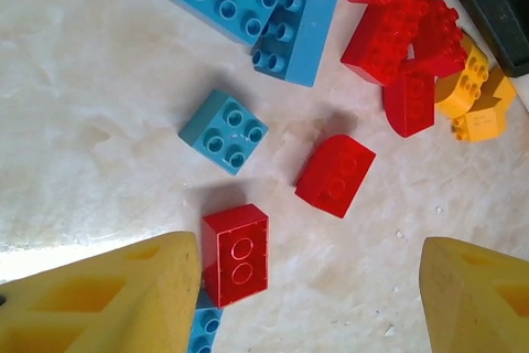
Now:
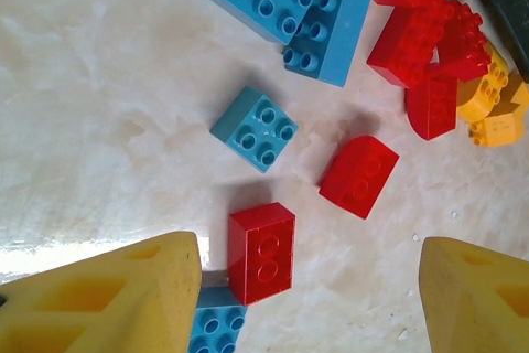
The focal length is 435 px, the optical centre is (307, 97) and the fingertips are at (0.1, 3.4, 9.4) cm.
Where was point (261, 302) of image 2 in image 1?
[236, 303]
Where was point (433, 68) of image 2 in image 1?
[409, 65]
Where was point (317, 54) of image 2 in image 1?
[284, 55]
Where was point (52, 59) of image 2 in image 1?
[9, 67]
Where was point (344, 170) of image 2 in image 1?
[319, 170]
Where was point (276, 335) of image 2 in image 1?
[257, 336]
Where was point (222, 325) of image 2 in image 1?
[197, 328]
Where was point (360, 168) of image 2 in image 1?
[336, 167]
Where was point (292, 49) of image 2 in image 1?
[260, 50]
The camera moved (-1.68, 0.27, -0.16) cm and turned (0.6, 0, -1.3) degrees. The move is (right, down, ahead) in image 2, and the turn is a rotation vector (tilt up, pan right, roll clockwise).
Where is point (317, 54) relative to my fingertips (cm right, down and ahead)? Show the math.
Match in image 1: (284, 55)
Lens distortion: small
With the camera's turn undone = (284, 55) rotated by (-0.6, 0, 1.3) degrees = (285, 59)
Disparity in x = 285 − 317 = -32 px
Pixels from centre = 285 − 307 = -22 px
Depth = (focal length × move right − pixels from centre × move ahead) / disparity = (435 × (-1.68) − (-22) × (-0.16)) / (-32) = (-730.8 − 3.52) / (-32) = -734.32 / (-32) = 22.9 cm
Right of the camera = (x − centre x) × depth / focal length = (317 − 307) × 22.9 / 435 = 0.5 cm
Down from the camera = (y − centre y) × depth / focal length = (54 − 97) × 22.9 / 435 = -2.3 cm
Offset = (right, down, depth) − fingertips = (0.5, -2.3, 22.9) − (0.1, 3.4, 9.4) = (0.4, -5.7, 13.5) cm
Between the fingers? no
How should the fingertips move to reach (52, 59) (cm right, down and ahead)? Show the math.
Match in image 1: (9, 67)
Lens distortion: small
With the camera's turn undone = (9, 67) rotated by (-0.6, 0, 1.3) degrees = (10, 65)
Disparity in x = 10 − 52 = -42 px
Pixels from centre = 10 − 307 = -297 px
Depth = (focal length × move right − pixels from centre × move ahead) / disparity = (435 × (-1.68) − (-297) × (-0.16)) / (-42) = (-730.8 − 47.52) / (-42) = -778.32 / (-42) = 18.5 cm
Right of the camera ≈ -11.0 cm
Down from the camera ≈ -1.7 cm
Offset = (right, down, depth) − fingertips = (-11.0, -1.7, 18.5) − (0.1, 3.4, 9.4) = (-11.1, -5.1, 9.1) cm
Between the fingers? no
